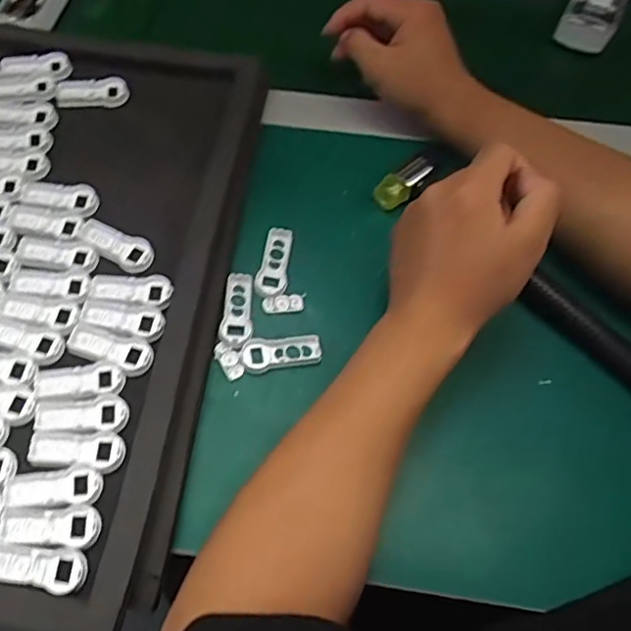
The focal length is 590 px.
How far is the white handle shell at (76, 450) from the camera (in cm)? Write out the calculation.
Edge pixels: (29, 447), (125, 455)
True size: about 5.9 cm
Size in pixels = sqrt((125 - 29)^2 + (455 - 447)^2) = 96 px
Depth = focal length * true size / size in pixels = 590 * 5.9 / 96 = 36.3 cm
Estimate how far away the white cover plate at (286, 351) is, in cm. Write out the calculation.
Edge pixels: (240, 357), (322, 351)
True size: about 5.8 cm
Size in pixels = sqrt((322 - 240)^2 + (357 - 351)^2) = 82 px
Depth = focal length * true size / size in pixels = 590 * 5.8 / 82 = 41.7 cm
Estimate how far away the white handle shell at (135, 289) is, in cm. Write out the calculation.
Edge pixels: (90, 282), (172, 293)
True size: about 5.7 cm
Size in pixels = sqrt((172 - 90)^2 + (293 - 282)^2) = 83 px
Depth = focal length * true size / size in pixels = 590 * 5.7 / 83 = 40.5 cm
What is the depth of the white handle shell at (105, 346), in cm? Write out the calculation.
Edge pixels: (71, 332), (152, 364)
True size: about 5.6 cm
Size in pixels = sqrt((152 - 71)^2 + (364 - 332)^2) = 87 px
Depth = focal length * true size / size in pixels = 590 * 5.6 / 87 = 38.0 cm
